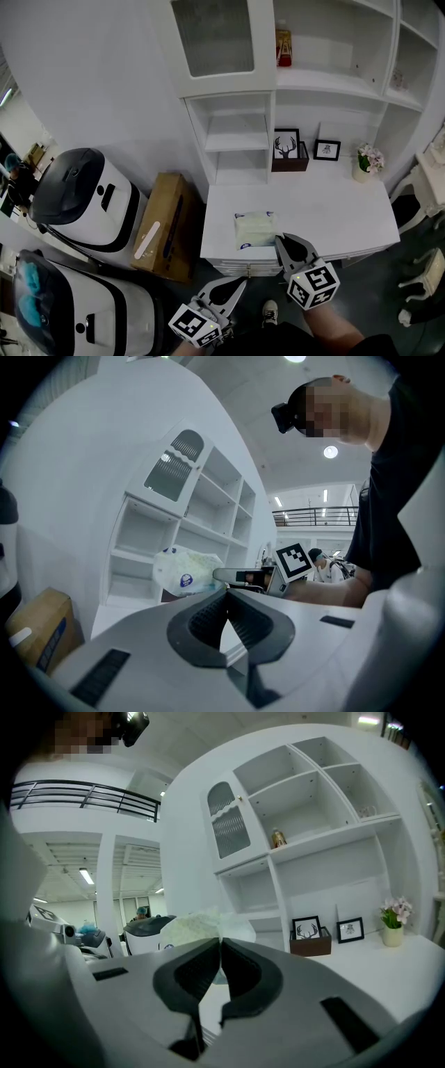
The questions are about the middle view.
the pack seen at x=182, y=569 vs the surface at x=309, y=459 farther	The surface at x=309, y=459
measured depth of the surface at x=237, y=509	3 ft
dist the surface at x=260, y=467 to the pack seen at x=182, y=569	19 ft
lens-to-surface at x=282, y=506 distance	17 ft
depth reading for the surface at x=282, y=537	13 ft
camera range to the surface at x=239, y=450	4 ft
